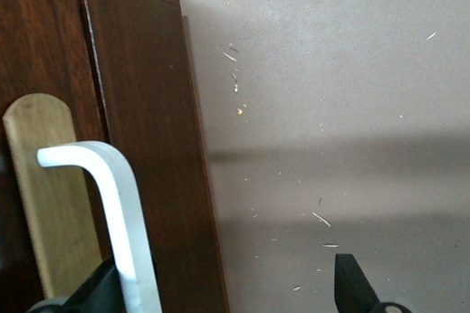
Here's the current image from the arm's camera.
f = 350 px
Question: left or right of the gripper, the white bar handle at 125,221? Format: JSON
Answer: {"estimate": "left"}

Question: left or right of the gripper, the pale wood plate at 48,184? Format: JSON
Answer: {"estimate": "left"}

